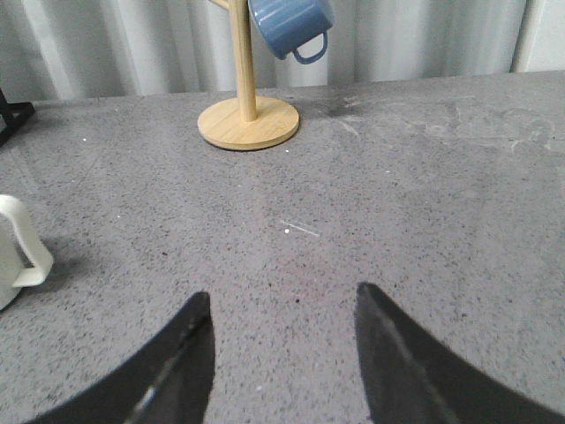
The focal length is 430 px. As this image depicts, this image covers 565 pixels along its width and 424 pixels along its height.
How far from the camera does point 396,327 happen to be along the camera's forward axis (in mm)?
89

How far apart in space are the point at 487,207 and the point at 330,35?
36.2 cm

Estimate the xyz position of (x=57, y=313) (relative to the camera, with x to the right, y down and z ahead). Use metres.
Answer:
(-0.164, 0.082, 0.324)

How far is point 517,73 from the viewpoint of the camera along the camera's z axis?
636 millimetres

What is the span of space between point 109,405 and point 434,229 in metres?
0.346

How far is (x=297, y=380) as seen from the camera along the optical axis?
0.268m

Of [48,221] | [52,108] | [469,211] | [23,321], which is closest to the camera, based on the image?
[23,321]

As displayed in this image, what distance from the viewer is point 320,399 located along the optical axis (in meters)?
0.258

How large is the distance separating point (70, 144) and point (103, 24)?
20.3 cm

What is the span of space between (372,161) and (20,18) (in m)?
0.532

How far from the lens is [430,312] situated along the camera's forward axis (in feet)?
0.996

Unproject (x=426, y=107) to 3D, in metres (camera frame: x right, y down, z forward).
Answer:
(0.191, -0.123, 0.568)

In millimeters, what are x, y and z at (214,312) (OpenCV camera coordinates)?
(-47, 80, 315)

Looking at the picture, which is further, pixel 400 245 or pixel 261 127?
pixel 261 127

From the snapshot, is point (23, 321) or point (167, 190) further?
point (167, 190)

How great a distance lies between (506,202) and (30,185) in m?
0.480

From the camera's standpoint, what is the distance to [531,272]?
327 millimetres

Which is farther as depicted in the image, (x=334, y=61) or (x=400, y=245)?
(x=334, y=61)

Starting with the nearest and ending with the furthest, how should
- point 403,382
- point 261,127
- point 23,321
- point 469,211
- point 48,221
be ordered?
point 403,382 < point 23,321 < point 469,211 < point 48,221 < point 261,127

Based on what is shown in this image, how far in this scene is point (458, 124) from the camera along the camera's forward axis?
1.720 ft

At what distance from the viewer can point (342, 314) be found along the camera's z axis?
12.05 inches

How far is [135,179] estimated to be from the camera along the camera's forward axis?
469mm

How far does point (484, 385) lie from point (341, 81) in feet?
2.110
